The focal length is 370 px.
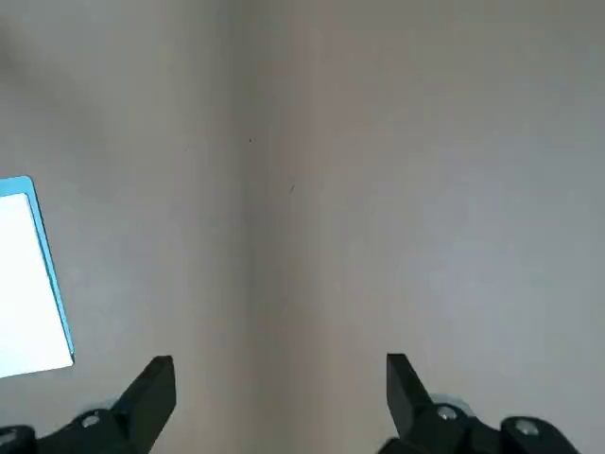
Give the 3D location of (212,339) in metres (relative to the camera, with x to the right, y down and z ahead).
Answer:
(-0.156, 0.188, 0.622)

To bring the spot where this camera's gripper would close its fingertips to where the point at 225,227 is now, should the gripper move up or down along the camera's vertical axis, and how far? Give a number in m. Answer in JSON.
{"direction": "up", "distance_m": 0.057}

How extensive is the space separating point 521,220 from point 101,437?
2.150 feet

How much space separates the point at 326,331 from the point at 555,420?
44.2 cm

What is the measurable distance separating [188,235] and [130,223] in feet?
0.31

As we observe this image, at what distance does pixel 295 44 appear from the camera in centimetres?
55.9

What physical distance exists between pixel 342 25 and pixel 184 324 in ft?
1.79

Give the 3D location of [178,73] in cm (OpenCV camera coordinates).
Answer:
(-19.4, -24.0, 56.3)

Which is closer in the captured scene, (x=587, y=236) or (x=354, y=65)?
(x=354, y=65)

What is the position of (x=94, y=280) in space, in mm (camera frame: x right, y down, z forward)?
(-349, 86, 606)

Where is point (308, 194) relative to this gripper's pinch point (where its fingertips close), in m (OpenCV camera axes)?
(0.016, -0.110, 0.435)

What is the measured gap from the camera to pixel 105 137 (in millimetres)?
575

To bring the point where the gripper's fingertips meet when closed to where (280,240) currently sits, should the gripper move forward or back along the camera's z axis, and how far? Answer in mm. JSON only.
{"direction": "forward", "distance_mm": 445}

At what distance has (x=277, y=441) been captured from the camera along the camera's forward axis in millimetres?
649

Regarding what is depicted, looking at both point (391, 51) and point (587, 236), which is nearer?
point (391, 51)

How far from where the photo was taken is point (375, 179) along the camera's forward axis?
58.9 centimetres

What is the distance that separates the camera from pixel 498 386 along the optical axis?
2.092ft

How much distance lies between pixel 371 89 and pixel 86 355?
0.65 metres

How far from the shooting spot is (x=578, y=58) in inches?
22.16

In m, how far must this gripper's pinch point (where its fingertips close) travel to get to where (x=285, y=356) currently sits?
0.50

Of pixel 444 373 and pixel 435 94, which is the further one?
pixel 444 373

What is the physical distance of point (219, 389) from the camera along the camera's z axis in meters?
0.63

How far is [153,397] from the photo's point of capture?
4.72 inches

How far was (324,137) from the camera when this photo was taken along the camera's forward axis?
57.9 cm

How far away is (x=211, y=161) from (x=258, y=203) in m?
0.10
